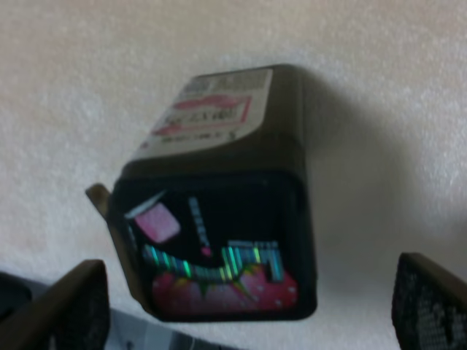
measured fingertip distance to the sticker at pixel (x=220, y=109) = 5.0 centimeters
